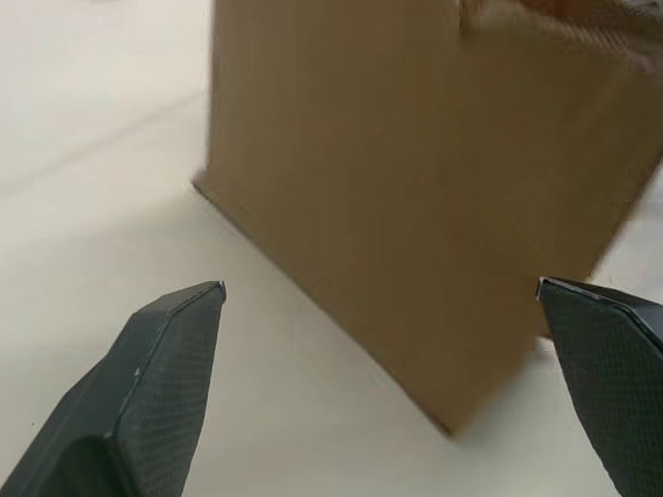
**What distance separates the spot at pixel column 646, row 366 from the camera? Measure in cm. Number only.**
6.6

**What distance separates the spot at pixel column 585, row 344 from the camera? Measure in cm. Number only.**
8.3

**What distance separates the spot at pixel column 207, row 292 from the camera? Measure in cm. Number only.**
9.1

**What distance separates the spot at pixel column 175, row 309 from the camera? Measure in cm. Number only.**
7.6

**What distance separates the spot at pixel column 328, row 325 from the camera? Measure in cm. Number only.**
21.7

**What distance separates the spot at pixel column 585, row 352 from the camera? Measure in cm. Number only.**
8.3

